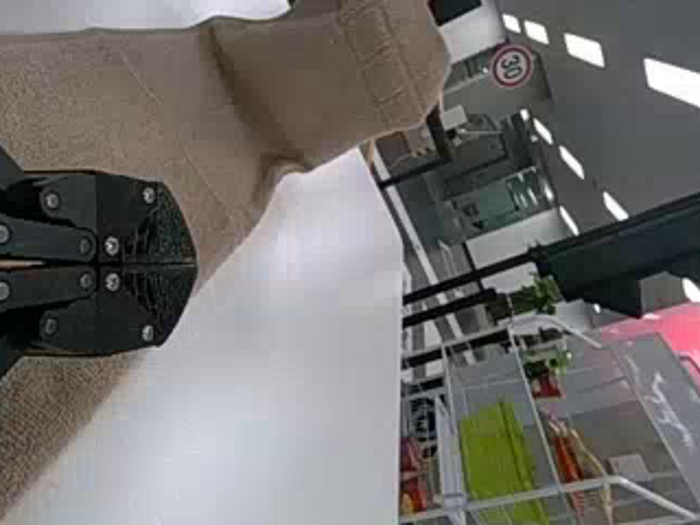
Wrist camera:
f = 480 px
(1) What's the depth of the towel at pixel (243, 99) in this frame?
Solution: about 38.9cm
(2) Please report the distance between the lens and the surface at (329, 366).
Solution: about 47.1cm
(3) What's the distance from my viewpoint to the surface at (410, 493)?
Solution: about 159.4cm
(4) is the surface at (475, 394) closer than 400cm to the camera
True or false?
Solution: true
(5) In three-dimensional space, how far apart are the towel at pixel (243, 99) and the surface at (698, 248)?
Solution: about 217.3cm
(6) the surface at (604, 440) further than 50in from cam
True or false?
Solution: true
